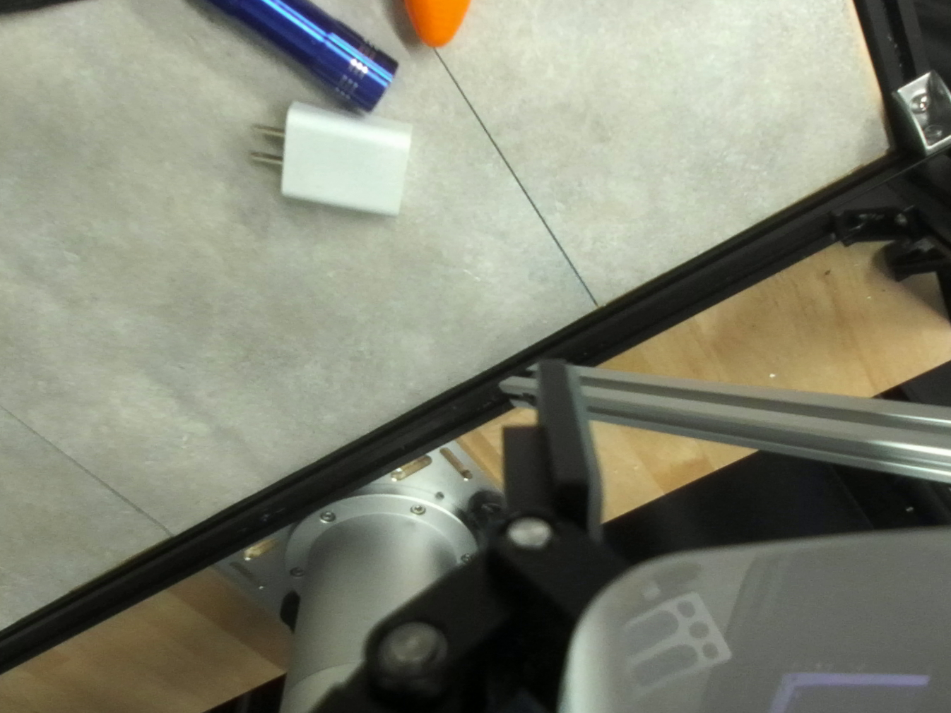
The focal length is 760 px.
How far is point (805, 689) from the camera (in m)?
0.067
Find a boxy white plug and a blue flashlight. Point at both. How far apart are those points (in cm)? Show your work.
Boxy white plug: at (341, 161), depth ≈ 32.5 cm
Blue flashlight: at (331, 61), depth ≈ 30.7 cm
Offset across the image ≈ 3.5 cm
Depth offset = 32.5 − 30.7 = 1.8 cm
Straight-line distance = √(offset across the image² + depth offset²) = √(3.5² + 1.8²) = 3.9 cm
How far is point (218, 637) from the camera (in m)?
0.534
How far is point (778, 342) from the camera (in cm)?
42.9
